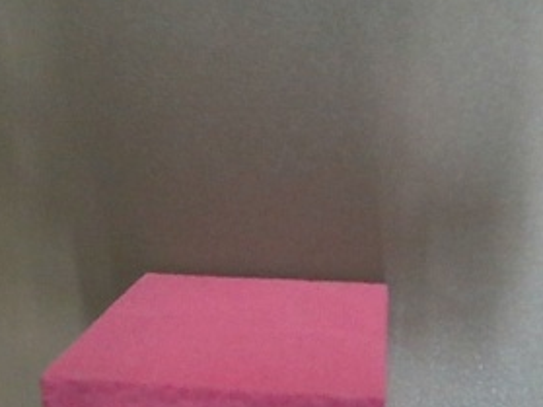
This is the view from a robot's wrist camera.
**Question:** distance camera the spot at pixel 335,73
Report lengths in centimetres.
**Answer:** The camera is 17.3 centimetres from the spot at pixel 335,73.

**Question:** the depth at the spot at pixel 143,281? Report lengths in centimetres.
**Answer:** Approximately 18.2 centimetres.

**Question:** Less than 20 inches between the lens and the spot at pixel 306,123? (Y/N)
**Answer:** Y.

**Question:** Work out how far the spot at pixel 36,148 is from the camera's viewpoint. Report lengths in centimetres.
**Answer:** Maybe 18.8 centimetres.

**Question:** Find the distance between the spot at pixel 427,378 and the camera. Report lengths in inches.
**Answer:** Roughly 7.1 inches from the viewpoint.

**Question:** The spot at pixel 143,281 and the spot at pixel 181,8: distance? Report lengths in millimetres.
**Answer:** Roughly 65 millimetres.

